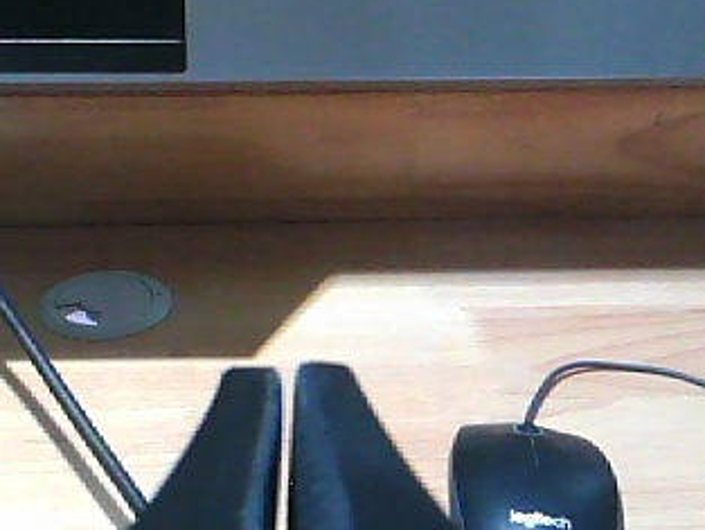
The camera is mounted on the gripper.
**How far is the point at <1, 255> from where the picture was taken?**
604 millimeters

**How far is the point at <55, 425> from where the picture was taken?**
480 millimeters

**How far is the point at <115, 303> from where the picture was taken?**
564 millimeters

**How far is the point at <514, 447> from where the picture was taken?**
434 millimeters

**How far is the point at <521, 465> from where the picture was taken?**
422 millimeters

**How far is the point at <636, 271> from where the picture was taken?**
613 millimeters

